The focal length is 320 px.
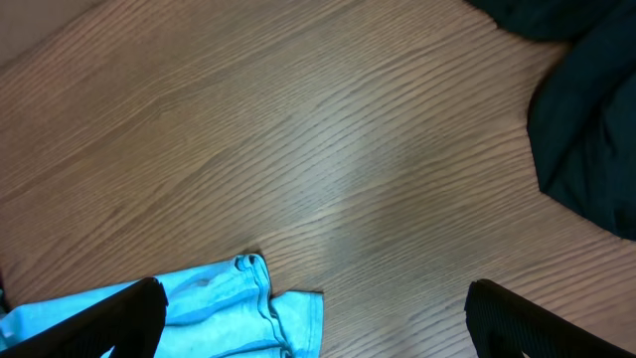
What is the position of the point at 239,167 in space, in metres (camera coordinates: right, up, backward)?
(-0.096, 0.013, -0.412)

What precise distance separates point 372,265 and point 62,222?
43.5 cm

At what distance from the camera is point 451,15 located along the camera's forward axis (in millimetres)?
369

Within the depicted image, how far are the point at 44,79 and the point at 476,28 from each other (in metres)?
0.57

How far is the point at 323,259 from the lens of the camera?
1.318 feet

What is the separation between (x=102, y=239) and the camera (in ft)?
1.46

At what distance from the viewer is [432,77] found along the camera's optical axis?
1.230ft

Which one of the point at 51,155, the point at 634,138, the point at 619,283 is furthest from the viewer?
the point at 51,155

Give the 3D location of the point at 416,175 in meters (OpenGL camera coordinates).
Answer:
(0.121, 0.003, -0.382)

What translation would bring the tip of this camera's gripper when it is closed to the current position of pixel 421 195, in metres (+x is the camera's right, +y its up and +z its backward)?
(0.127, 0.014, -0.287)

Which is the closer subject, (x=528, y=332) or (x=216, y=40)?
(x=528, y=332)

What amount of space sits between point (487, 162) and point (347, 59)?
204mm

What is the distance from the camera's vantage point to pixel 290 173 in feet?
1.32

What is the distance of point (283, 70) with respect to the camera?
0.40 m

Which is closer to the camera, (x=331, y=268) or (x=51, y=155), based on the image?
(x=331, y=268)

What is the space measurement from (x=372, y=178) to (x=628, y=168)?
10.56 inches

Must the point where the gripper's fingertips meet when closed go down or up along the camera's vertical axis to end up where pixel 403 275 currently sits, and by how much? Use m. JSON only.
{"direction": "down", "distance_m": 0.084}

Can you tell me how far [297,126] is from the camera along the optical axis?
0.40 meters

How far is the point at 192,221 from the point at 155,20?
0.882ft

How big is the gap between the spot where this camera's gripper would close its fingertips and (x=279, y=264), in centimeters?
32.7

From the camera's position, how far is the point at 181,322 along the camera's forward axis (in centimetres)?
42.3

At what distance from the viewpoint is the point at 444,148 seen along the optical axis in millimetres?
377

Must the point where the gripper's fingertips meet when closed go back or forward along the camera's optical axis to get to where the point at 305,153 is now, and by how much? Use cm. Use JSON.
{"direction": "forward", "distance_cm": 30.5}

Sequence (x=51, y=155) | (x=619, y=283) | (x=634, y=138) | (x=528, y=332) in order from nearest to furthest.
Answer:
(x=528, y=332) → (x=634, y=138) → (x=619, y=283) → (x=51, y=155)

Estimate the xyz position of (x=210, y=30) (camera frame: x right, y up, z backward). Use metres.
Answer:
(-0.135, 0.189, -0.411)

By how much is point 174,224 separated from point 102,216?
4.25 inches

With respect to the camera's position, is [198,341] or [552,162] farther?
[198,341]
